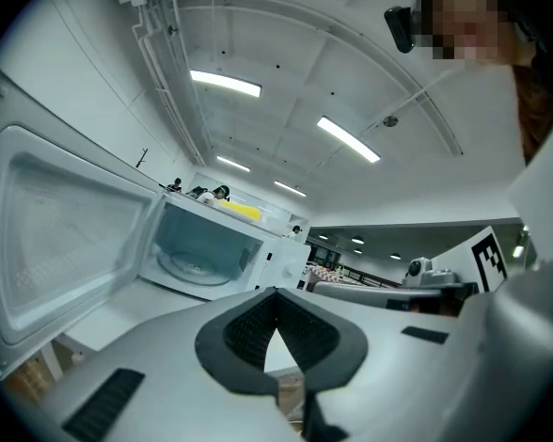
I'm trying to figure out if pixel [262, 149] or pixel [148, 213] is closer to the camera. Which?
pixel [148, 213]
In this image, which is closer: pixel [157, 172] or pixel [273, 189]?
pixel [157, 172]
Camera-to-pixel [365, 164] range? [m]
3.2 m
